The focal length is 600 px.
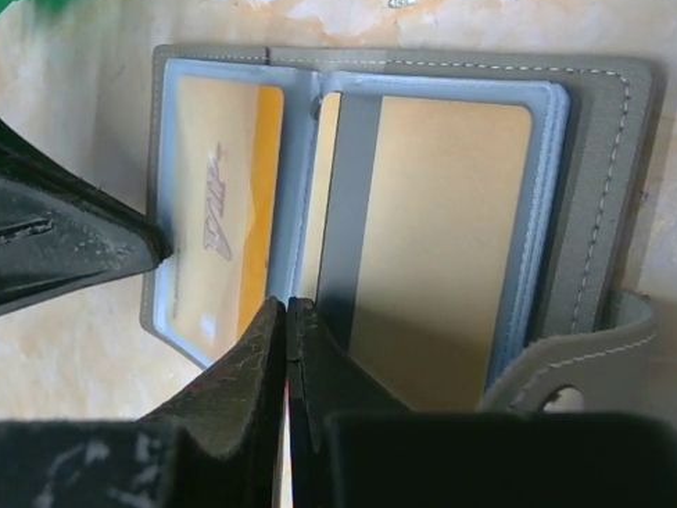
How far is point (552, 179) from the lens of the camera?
0.111 meters

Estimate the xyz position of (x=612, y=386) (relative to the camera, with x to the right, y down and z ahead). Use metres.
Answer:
(0.042, 0.020, 0.094)

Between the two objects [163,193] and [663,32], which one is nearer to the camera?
[663,32]

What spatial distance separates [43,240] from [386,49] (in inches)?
4.93

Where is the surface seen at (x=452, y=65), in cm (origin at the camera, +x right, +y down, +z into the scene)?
(2.6, -4.2, 13.4)

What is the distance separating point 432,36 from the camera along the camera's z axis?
13.8 cm

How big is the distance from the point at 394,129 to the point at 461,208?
0.024 meters

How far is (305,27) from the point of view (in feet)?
0.539

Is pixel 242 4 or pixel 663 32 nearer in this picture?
pixel 663 32

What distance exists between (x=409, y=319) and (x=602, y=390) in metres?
0.046

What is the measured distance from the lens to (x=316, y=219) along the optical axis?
147mm

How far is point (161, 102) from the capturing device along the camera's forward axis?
7.86 inches

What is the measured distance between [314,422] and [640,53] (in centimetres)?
8.7

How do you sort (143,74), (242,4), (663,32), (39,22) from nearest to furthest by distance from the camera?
(663,32)
(242,4)
(143,74)
(39,22)

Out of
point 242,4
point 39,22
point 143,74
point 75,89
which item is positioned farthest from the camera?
point 39,22

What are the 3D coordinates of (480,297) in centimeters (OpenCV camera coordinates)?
(2.8, 0.8, 12.1)

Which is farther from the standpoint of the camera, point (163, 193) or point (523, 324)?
point (163, 193)

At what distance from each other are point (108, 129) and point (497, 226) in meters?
0.183

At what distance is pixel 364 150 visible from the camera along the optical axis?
137 mm

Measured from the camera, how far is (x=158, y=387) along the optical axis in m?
0.224

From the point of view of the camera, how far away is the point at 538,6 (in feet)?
0.397

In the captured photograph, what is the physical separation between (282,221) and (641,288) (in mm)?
86

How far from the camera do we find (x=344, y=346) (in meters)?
0.143
